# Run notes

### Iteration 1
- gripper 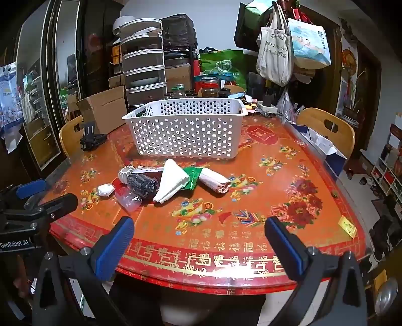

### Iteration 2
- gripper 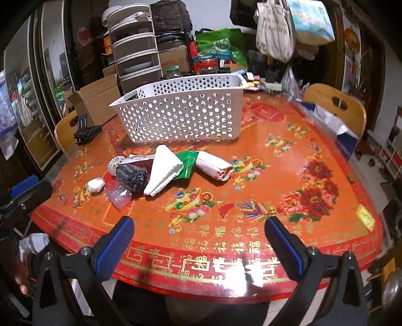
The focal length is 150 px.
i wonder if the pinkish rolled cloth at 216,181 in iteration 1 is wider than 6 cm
No.
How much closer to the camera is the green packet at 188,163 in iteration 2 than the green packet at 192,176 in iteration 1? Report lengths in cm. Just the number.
4.6
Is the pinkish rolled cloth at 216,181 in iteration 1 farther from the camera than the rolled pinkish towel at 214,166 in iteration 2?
Yes.
